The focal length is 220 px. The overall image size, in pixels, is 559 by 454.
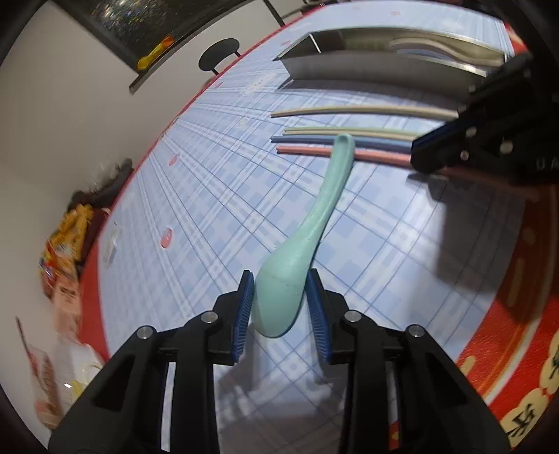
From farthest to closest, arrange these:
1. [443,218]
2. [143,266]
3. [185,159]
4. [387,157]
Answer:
[185,159] → [143,266] → [387,157] → [443,218]

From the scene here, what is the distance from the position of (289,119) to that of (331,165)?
0.09 m

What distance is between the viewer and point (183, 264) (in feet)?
0.64

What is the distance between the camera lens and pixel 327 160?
0.16 metres

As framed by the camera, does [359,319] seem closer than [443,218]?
Yes

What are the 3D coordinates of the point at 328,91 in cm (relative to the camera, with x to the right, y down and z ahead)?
(5.4, -14.7, 20.2)

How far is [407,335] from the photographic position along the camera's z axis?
0.200ft

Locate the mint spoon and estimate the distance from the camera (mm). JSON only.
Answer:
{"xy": [307, 227], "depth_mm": 138}

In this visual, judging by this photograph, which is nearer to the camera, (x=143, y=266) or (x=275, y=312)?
(x=275, y=312)

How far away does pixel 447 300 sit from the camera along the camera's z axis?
0.276 ft

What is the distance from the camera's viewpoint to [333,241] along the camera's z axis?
133 millimetres

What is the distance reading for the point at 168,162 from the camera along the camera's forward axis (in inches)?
13.05

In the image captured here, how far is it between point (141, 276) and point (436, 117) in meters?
0.36

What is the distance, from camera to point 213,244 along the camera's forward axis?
18.5 centimetres

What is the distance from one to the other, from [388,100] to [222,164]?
0.19m

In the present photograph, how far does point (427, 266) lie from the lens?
9.8cm

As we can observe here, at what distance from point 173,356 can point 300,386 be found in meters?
0.08

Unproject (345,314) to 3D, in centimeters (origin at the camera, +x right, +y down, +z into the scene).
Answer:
(2.6, 3.5, 7.7)
